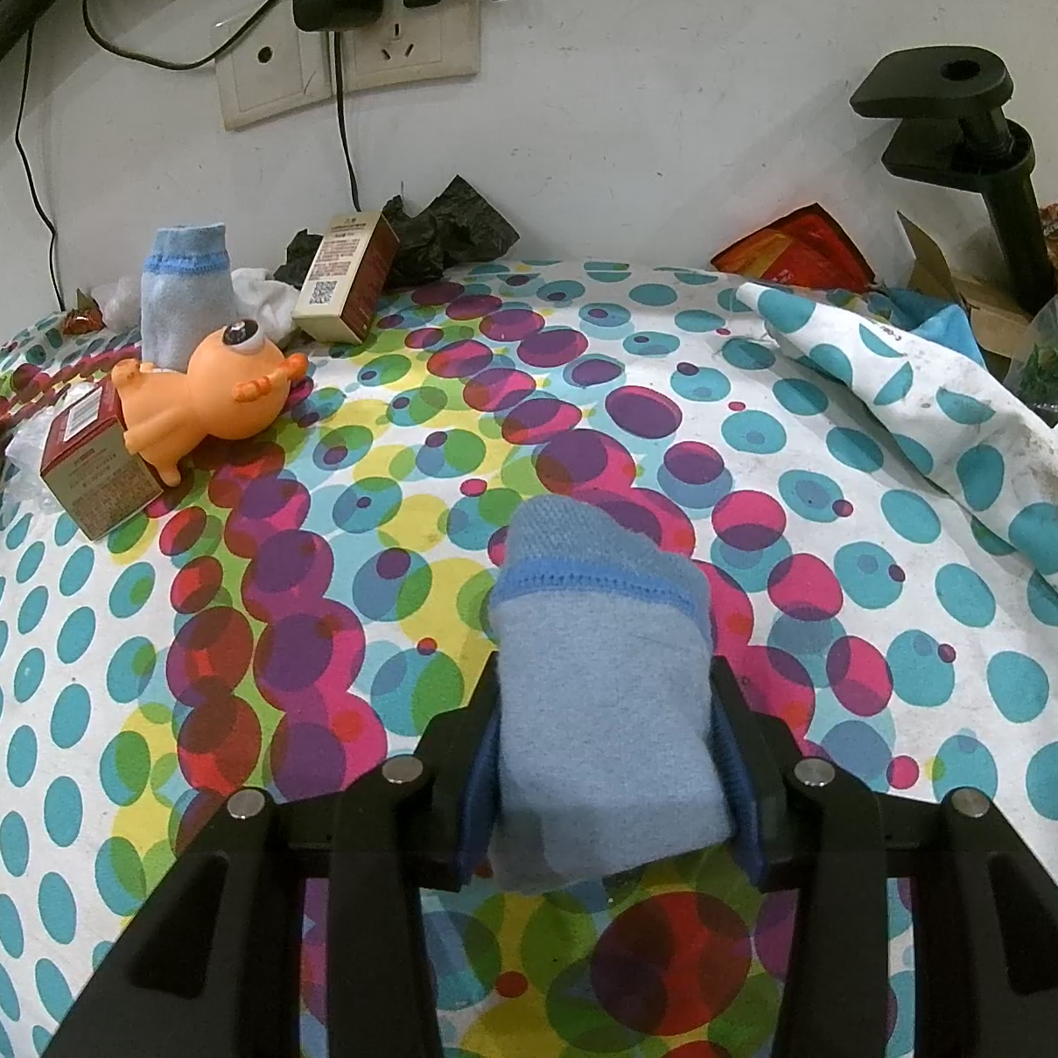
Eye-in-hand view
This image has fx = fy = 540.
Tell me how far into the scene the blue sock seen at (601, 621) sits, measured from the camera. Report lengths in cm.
9.3 cm
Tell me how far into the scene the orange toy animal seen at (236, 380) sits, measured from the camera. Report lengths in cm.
15.6 cm
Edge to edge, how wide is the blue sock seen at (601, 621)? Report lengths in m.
0.038 m
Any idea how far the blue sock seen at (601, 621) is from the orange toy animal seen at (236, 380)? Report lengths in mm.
162 mm
